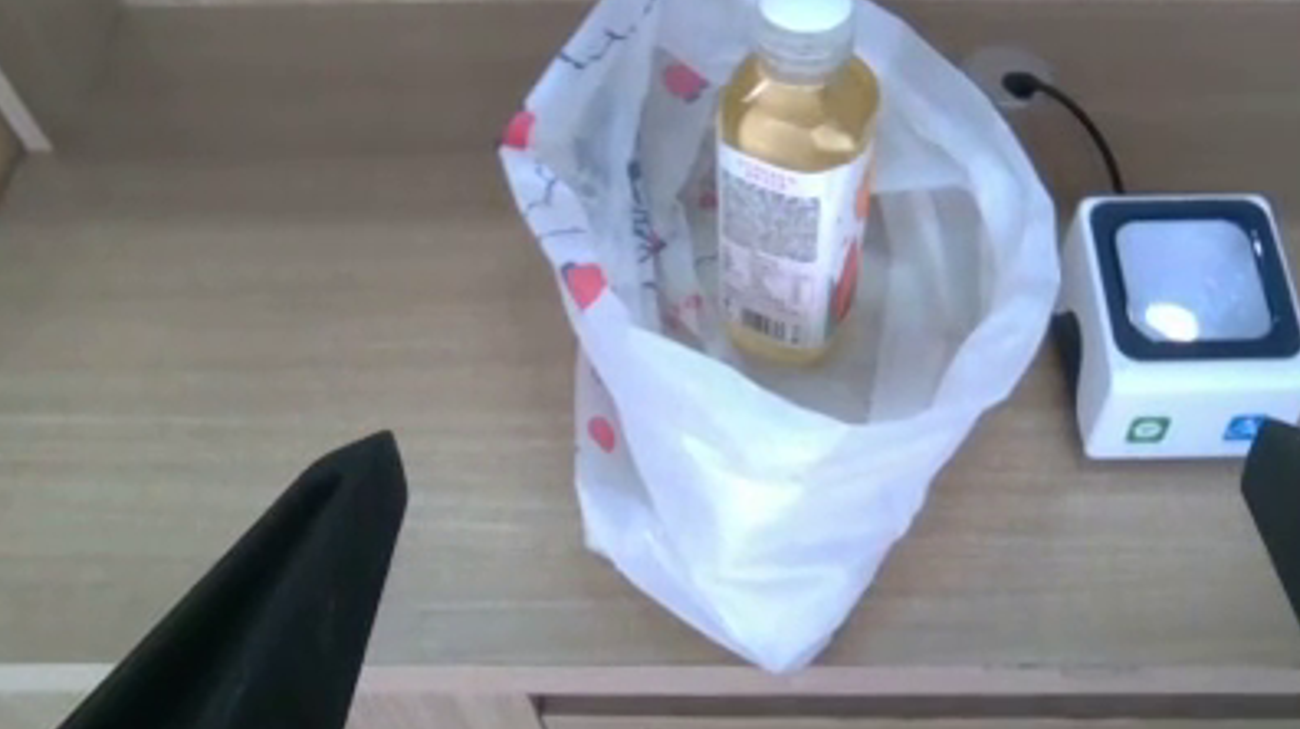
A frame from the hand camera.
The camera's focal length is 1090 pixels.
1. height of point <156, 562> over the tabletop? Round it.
0 inches
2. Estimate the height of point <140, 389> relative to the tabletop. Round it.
0 inches
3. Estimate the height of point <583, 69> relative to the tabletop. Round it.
4 inches
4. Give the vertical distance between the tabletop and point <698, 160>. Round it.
1 inch
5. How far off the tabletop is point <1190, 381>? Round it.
2 inches
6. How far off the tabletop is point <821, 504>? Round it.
4 inches
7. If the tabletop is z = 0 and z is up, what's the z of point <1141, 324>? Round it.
2 inches
